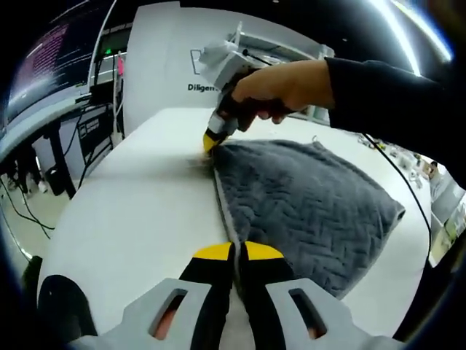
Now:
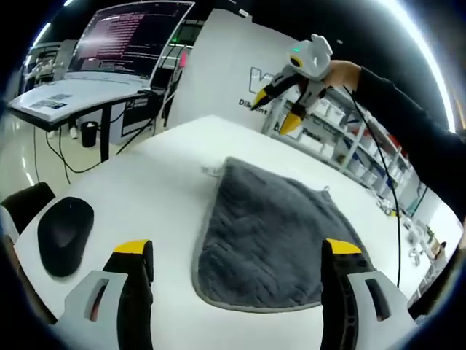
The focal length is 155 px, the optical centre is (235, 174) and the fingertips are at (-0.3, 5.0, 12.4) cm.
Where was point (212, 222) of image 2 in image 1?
[233, 211]
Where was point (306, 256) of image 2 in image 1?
[345, 214]
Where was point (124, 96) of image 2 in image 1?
[63, 110]
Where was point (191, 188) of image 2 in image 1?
[187, 186]
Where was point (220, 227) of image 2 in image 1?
[246, 215]
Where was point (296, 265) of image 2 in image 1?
[343, 228]
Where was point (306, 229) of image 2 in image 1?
[327, 186]
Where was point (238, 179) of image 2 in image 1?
[230, 158]
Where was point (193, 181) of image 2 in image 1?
[184, 179]
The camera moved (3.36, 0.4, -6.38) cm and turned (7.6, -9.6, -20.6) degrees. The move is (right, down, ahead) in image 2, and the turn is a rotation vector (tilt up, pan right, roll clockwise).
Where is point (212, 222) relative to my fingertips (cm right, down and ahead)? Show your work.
Match in image 1: (233, 211)
Lens distortion: small
Without the rotation = (233, 211) rotated by (-7.6, 9.6, 20.6) degrees = (242, 235)
Disparity in x = 242 - 212 = 30 px
Pixels from centre = 242 - 235 = 7 px
Depth = (focal length * move right - pixels from centre * move ahead) / disparity = (155 * 3.36 - 7 * (-6.38)) / 30 = (520.8 - (-44.66)) / 30 = 565.46 / 30 = 18.8 cm
Right of the camera ≈ -2.9 cm
Down from the camera ≈ 6.0 cm
From the fingertips = (right, down, depth) - fingertips = (-2.9, 6.0, 18.8) - (-0.3, 5.0, 12.4) = (-2.6, 1.0, 6.4) cm
If I closed now, would that point be between the fingertips? no
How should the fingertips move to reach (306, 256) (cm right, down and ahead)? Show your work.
Match in image 1: (345, 214)
Lens distortion: too large to triangulate
Depth ≈ 19.6 cm
Right of the camera ≈ 11.0 cm
Down from the camera ≈ 12.6 cm
From the fingertips = (right, down, depth) - fingertips = (11.0, 12.6, 19.6) - (-0.3, 5.0, 12.4) = (11.3, 7.6, 7.2) cm
If I closed now, would that point be between the fingertips? no
